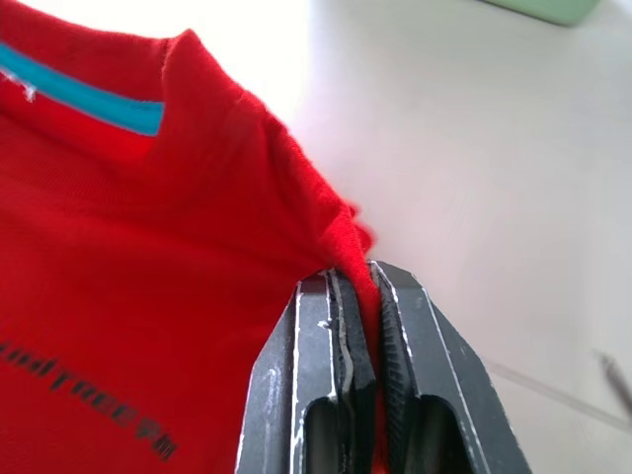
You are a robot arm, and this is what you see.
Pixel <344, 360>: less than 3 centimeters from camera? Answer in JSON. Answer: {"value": false}
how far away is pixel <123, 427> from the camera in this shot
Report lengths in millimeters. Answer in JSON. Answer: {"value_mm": 128}
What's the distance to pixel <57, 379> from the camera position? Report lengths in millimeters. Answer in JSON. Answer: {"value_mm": 137}
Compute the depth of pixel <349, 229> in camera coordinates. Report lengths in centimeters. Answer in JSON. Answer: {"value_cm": 8.6}
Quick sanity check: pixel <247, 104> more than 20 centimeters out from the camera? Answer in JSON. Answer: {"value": false}
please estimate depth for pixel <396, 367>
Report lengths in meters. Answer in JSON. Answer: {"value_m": 0.063}
